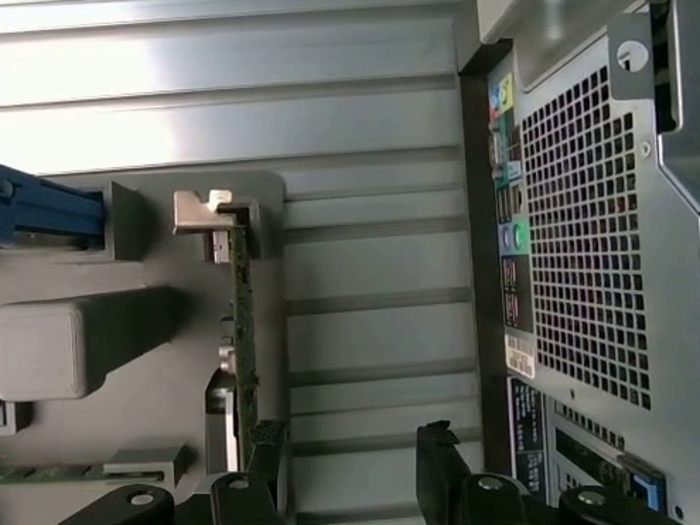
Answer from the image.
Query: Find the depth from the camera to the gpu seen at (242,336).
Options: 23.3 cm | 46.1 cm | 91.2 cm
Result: 23.3 cm
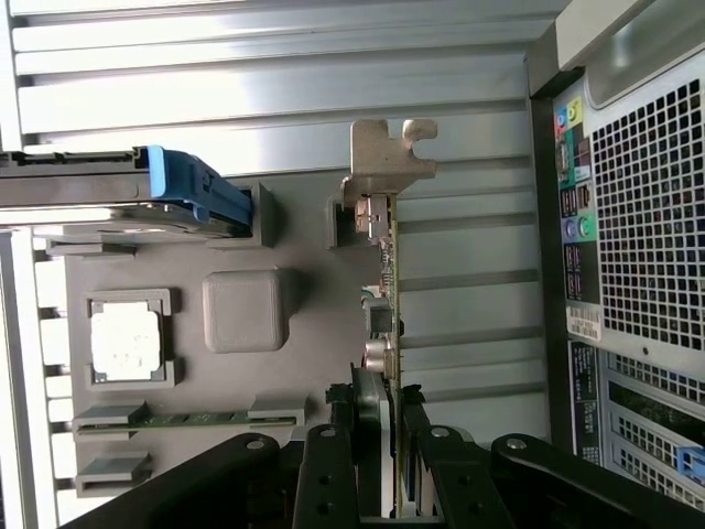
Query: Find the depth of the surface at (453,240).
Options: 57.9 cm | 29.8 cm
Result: 29.8 cm
